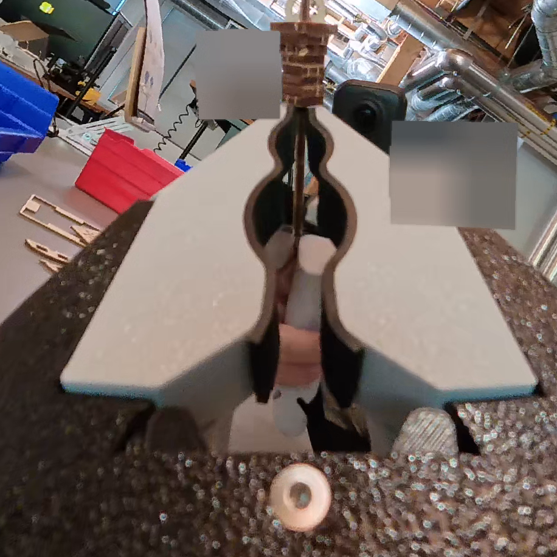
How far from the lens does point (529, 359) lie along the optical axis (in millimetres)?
71

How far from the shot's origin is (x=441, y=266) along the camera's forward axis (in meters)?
0.083

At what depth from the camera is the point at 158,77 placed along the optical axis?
4.300 feet

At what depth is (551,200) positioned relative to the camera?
403.0 centimetres

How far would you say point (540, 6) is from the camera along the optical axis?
2.491 meters

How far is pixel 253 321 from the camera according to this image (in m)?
0.076

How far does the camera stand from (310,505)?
60 millimetres

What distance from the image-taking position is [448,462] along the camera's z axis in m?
0.059

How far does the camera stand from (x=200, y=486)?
0.058 m
